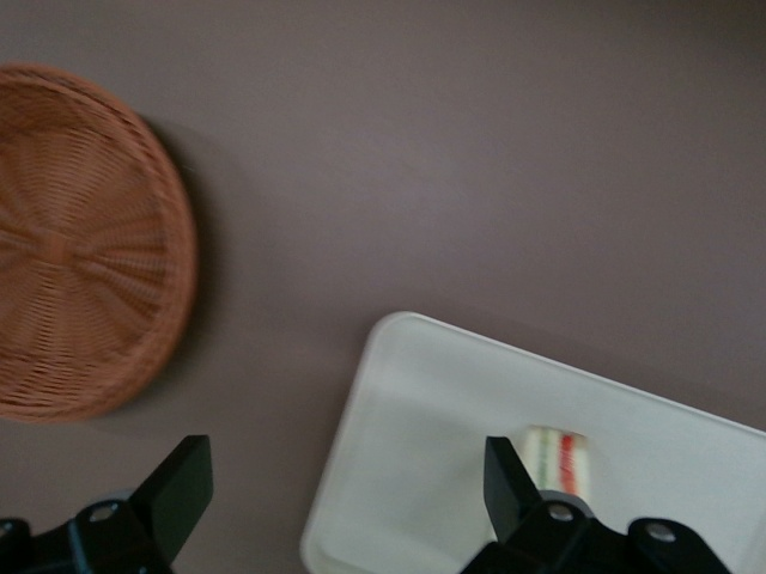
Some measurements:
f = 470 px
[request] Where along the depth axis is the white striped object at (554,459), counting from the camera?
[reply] 0.384 m
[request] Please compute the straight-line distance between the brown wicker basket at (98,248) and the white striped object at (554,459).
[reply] 0.438 m
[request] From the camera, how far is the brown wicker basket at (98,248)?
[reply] 0.415 m
